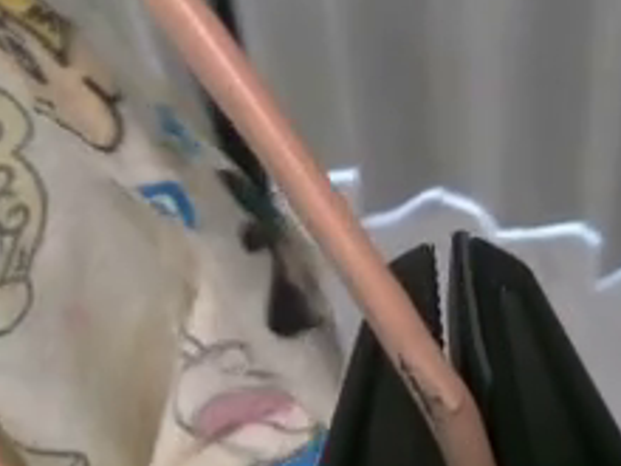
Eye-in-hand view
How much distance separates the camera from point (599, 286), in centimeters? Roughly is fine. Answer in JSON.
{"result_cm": 143}
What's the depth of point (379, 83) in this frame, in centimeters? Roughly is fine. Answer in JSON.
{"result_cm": 145}
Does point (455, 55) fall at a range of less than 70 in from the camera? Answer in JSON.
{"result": true}
